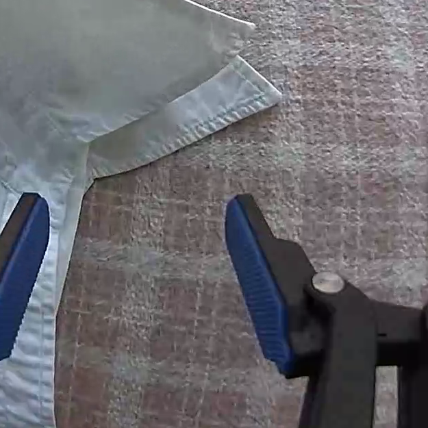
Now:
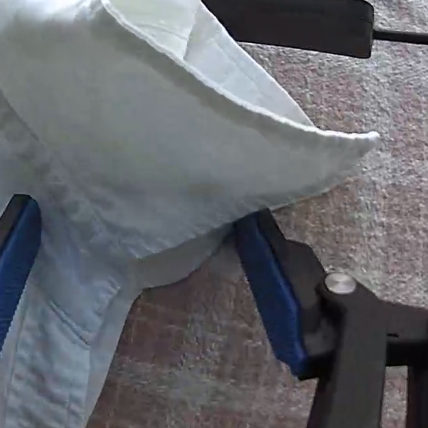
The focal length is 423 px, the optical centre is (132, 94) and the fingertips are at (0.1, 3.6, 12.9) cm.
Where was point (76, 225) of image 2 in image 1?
[34, 129]
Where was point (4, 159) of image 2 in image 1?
out of view
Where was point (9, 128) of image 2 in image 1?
out of view
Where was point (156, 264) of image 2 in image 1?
[103, 155]
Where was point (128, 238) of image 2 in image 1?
[76, 128]
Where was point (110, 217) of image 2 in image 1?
[61, 114]
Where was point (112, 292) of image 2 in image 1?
[68, 181]
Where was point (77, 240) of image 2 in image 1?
[36, 143]
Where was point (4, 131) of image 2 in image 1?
out of view
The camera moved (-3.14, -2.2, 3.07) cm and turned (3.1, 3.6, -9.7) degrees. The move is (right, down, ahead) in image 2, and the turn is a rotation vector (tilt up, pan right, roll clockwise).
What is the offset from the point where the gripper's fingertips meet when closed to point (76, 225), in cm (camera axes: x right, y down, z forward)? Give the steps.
Same point in image 1: (34, 129)
Lens distortion: small
Without the rotation = (34, 129) rotated by (-3.1, -3.6, 9.7) degrees = (-1, 133)
Disparity in y = 133 − 225 = -92 px
Pixels from centre = 133 − 94 = 39 px
Depth = (focal length × move down − pixels from centre × move ahead) ÷ disparity = (423 × (-2.2) − 39 × 3.07) ÷ (-92) = (-930.6 − 119.73) ÷ (-92) = -1050.33 ÷ (-92) = 11.4 cm
Right of the camera ≈ -1.6 cm
Down from the camera ≈ 3.7 cm
Offset = (right, down, depth) − fingertips = (-1.6, 3.7, 11.4) − (0.1, 3.6, 12.9) = (-1.7, 0.1, -1.5) cm
Is that point where the fingertips would close? yes
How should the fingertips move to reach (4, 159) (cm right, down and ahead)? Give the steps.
Same point in image 1: out of view, so can't triangulate
Estimated depth ≈ 11.7 cm
Right of the camera ≈ -3.7 cm
Down from the camera ≈ 1.9 cm
Offset = (right, down, depth) − fingertips = (-3.7, 1.9, 11.7) − (0.1, 3.6, 12.9) = (-3.8, -1.7, -1.2) cm
Is that point where the fingertips would close? no
